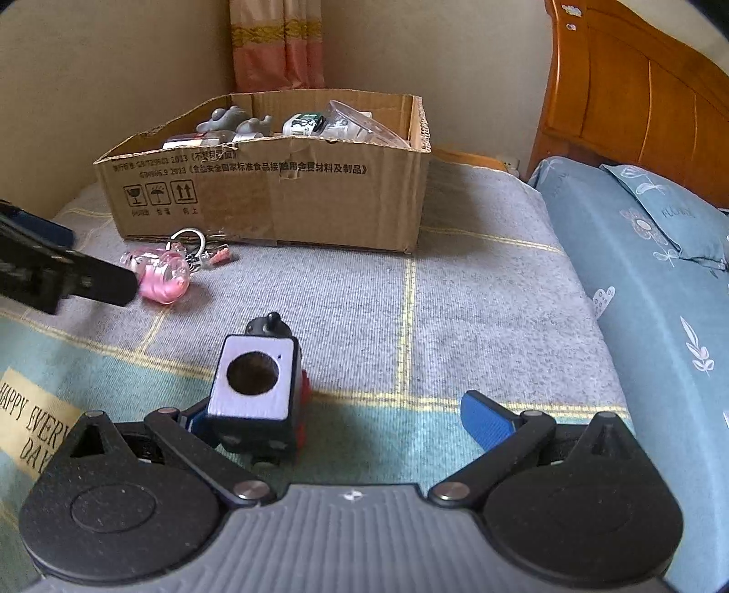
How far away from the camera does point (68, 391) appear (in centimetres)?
14.5

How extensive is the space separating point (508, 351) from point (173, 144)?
0.314 m

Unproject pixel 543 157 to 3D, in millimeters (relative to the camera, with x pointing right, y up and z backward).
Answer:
(594, 480, -850)

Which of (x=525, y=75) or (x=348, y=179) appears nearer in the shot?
(x=348, y=179)

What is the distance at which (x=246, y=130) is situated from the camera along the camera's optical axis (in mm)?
292

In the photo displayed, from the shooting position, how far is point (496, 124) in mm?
962

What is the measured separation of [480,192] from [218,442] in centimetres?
32.2

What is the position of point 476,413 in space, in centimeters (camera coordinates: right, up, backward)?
(5.0, -4.0, -12.5)

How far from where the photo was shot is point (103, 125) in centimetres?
38.2

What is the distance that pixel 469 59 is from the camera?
2.683 feet

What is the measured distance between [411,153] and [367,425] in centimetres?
14.6

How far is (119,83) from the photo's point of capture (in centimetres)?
37.8

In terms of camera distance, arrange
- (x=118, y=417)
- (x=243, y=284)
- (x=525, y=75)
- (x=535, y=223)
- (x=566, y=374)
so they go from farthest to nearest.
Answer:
(x=525, y=75) → (x=535, y=223) → (x=243, y=284) → (x=566, y=374) → (x=118, y=417)

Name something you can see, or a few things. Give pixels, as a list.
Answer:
- wooden headboard [638,101]

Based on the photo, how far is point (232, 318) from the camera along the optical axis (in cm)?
18.8

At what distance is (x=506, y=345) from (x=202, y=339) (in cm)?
17.3

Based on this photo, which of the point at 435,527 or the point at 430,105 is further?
the point at 430,105

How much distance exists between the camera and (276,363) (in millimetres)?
105
